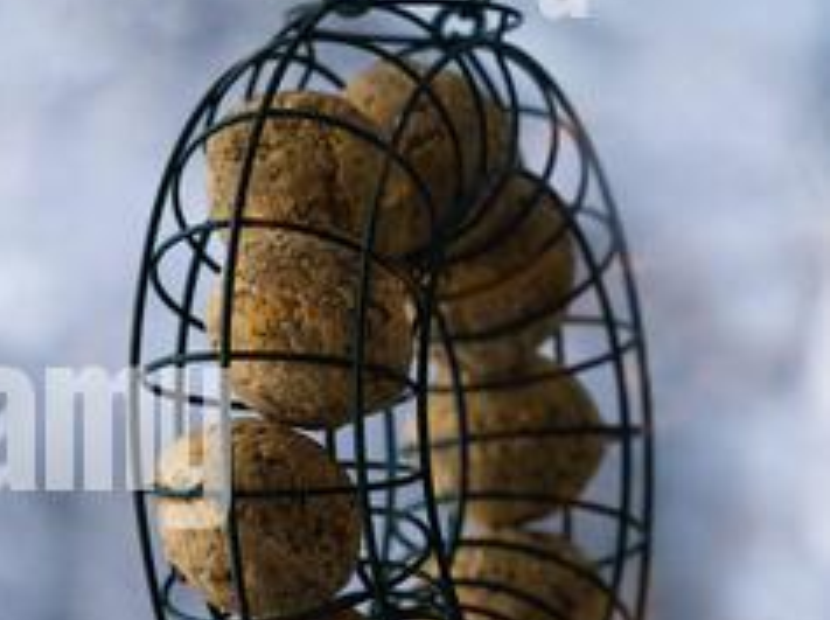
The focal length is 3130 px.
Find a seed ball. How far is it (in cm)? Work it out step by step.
Pixel: (302, 169)
Opposite edges: (211, 134), (422, 236)
Size in the image = sqrt((422 - 211)**2 + (236 - 134)**2) = 234 px
Actual size ~ 6.8 cm
Distance from the camera = focal length * actual size / size in the image = 3130 * 6.8 / 234 = 91.0 cm
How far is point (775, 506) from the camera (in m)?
1.37
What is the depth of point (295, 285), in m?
0.90
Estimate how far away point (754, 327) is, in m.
1.37
